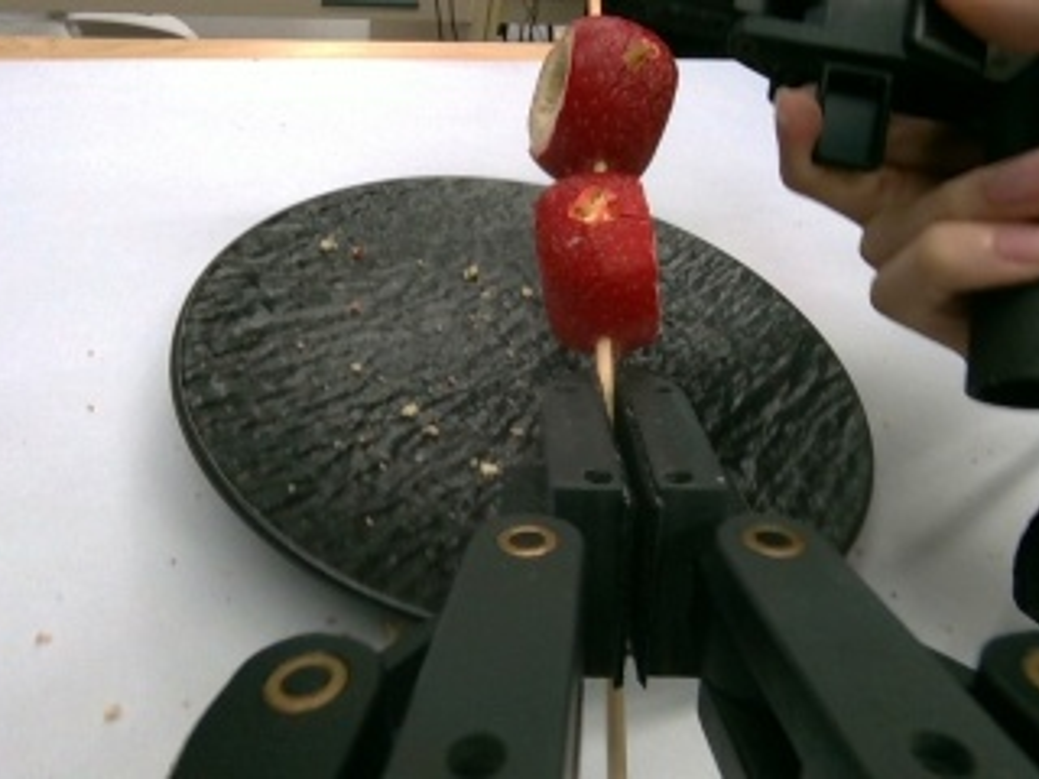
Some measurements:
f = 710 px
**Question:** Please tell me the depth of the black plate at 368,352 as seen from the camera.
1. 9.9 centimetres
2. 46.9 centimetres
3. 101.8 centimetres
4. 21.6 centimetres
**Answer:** 4. 21.6 centimetres

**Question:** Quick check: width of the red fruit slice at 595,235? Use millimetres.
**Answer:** 18 millimetres

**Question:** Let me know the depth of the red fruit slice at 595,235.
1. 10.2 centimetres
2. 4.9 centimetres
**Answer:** 1. 10.2 centimetres

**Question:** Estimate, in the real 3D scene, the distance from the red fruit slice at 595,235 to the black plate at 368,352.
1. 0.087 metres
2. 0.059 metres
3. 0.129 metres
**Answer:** 3. 0.129 metres

